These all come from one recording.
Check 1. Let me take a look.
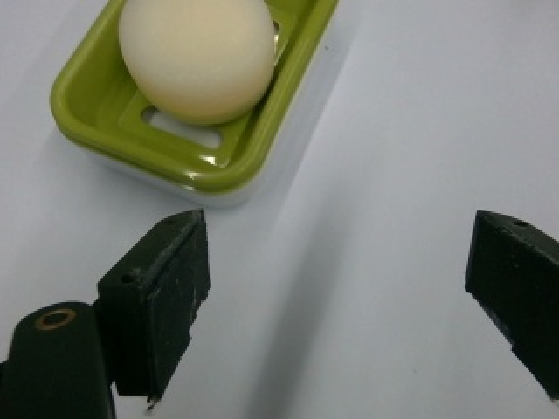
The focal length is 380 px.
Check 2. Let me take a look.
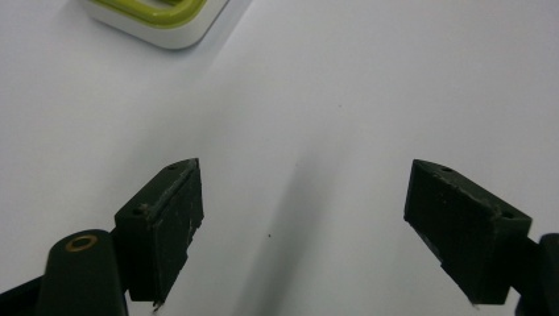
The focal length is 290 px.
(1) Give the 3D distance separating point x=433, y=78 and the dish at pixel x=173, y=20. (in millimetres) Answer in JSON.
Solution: {"answer_mm": 180}
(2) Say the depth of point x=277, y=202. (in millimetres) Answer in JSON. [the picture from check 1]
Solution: {"answer_mm": 183}
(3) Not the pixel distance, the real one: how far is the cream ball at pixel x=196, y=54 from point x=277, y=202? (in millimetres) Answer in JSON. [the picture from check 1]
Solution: {"answer_mm": 73}
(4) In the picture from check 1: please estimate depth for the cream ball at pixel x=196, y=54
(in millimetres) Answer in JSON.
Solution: {"answer_mm": 156}
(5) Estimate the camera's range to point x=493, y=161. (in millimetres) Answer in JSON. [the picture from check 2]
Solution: {"answer_mm": 188}
